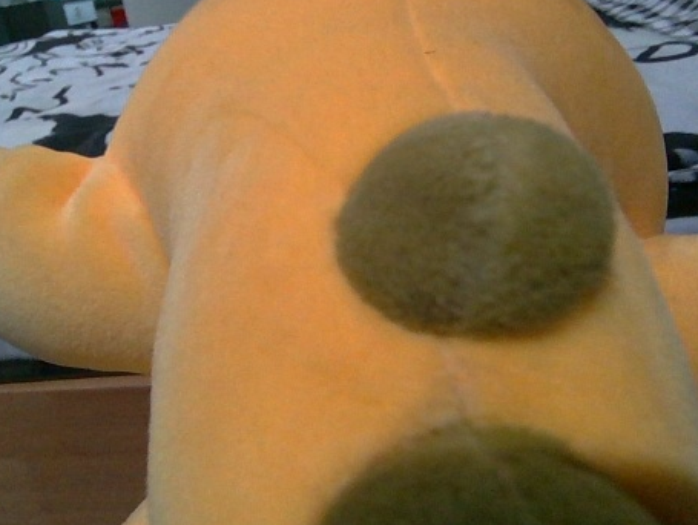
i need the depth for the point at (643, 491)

around 3.5 inches

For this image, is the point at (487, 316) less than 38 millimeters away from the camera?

no

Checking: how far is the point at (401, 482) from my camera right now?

around 3.3 inches

